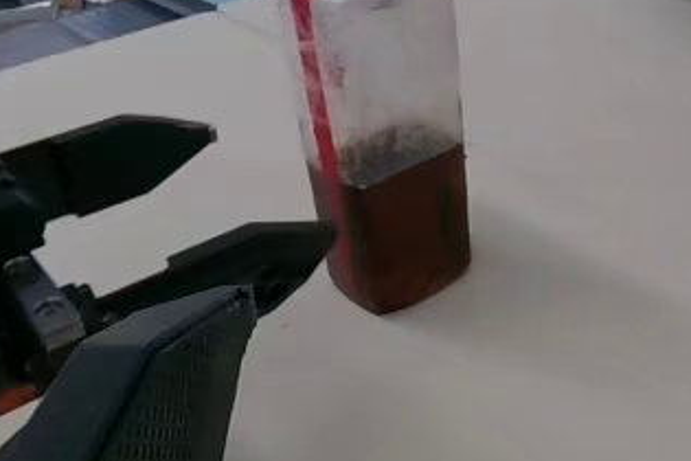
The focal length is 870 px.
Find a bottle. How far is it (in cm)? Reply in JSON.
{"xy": [371, 23], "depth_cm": 30.7}
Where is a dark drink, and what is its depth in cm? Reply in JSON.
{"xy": [400, 251], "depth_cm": 34.5}
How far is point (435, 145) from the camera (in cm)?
33.9
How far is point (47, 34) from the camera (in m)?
1.09
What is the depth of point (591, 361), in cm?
32.2
